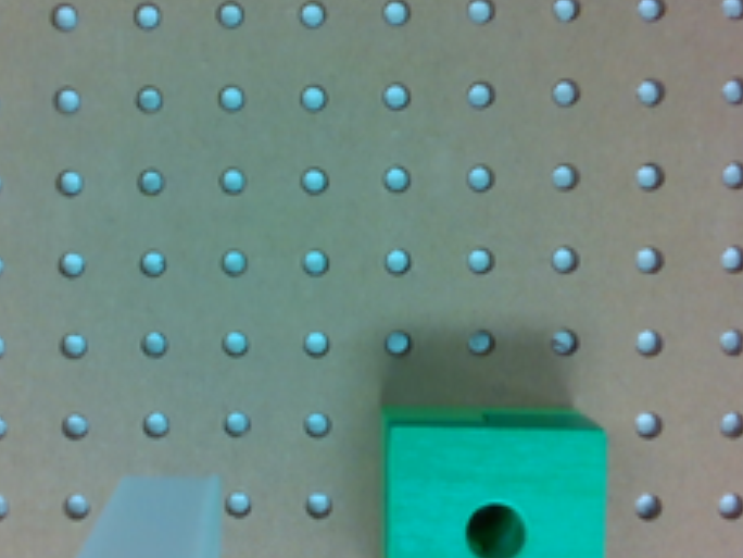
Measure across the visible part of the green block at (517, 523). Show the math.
True span ≈ 6.0 cm
Edges: (386, 523), (604, 523)
Span in the image = 604 − 386 = 218 px
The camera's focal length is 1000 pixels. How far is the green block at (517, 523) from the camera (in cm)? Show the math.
Depth = focal length × true span / span in the image = 1000 × 6.0 / 218 = 27.5 cm
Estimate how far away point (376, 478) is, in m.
0.310
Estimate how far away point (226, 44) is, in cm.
30.5
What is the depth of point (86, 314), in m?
0.310
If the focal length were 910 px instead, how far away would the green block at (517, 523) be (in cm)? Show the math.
Depth = focal length × true span / span in the image = 910 × 6.0 / 218 = 25.0 cm
